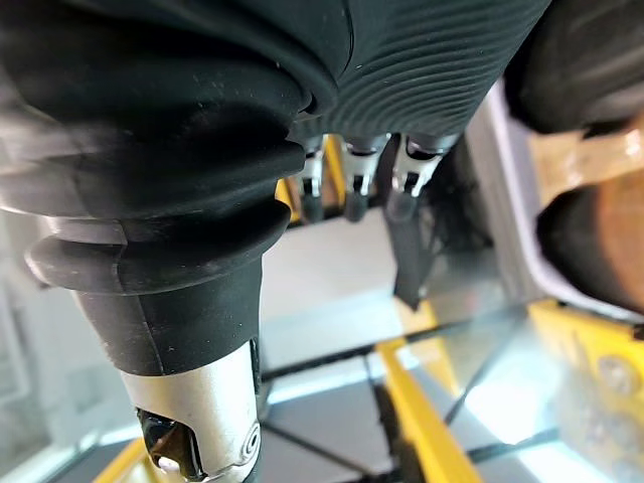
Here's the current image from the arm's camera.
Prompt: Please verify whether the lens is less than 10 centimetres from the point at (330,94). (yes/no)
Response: Yes

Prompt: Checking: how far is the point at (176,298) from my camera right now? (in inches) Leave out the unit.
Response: 2.5

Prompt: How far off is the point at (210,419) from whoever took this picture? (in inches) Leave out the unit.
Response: 3.1

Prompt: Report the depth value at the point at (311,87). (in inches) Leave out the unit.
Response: 2.5

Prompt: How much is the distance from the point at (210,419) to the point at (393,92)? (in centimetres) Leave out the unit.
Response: 9.8

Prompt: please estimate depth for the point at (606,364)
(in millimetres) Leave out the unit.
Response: 645

